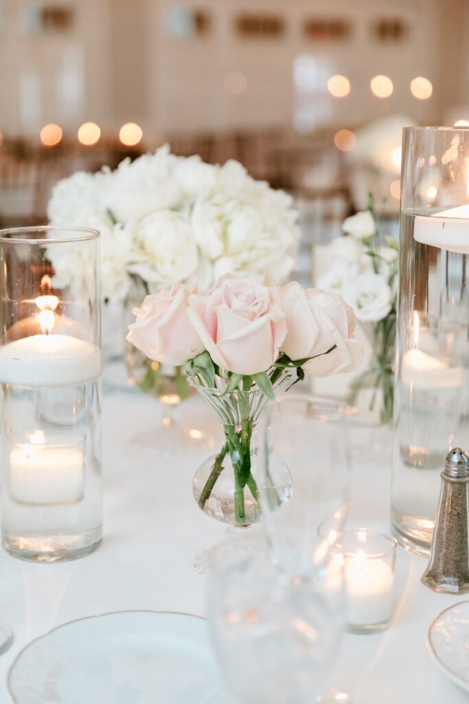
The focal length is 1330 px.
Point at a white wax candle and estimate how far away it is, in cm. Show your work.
Location: (47, 474)
Edge pixels: (9, 472), (84, 476)
Apparent size = √((84 - 9)² + (476 - 472)²) = 75 px
Physical size ≈ 6.0 cm
Distance from the camera = focal length · physical size / apparent size = 1330 · 6.0 / 75 = 106.4 cm
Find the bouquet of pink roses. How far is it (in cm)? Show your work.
Location: (245, 359)
Edge pixels: (207, 511), (264, 276)
Apparent size = √((264 - 207)² + (511 - 276)²) = 242 px
Physical size ≈ 17.9 cm
Distance from the camera = focal length · physical size / apparent size = 1330 · 17.9 / 242 = 98.4 cm
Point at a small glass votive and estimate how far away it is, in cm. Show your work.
Location: (369, 579)
Edge pixels: (368, 528), (369, 632)
Apparent size = √((369 - 368)² + (632 - 528)²) = 104 px
Physical size ≈ 7.5 cm
Distance from the camera = focal length · physical size / apparent size = 1330 · 7.5 / 104 = 95.9 cm
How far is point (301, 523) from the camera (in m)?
0.891
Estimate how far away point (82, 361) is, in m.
1.066
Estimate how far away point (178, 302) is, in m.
0.977
